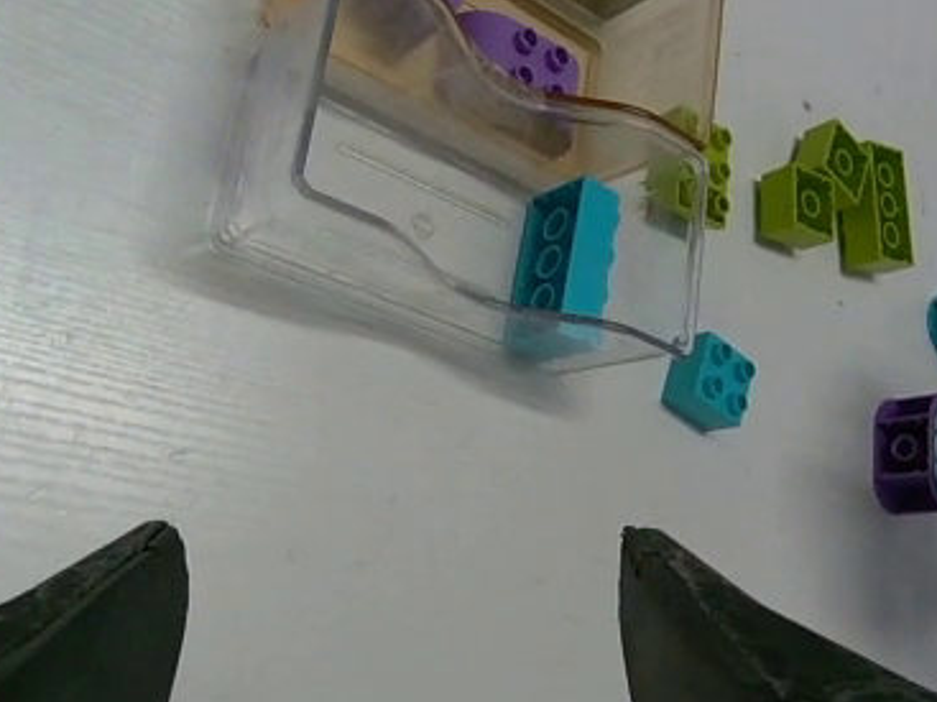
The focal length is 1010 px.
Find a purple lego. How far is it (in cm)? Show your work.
Pixel: (922, 432)
Edges: (921, 396), (921, 511)
Size in pixels = 511 - 396 = 115 px
Physical size: about 5.9 cm
Depth = focal length * physical size / size in pixels = 1010 * 5.9 / 115 = 51.8 cm
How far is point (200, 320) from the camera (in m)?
0.319
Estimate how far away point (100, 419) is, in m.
0.297
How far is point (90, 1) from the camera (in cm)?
30.9
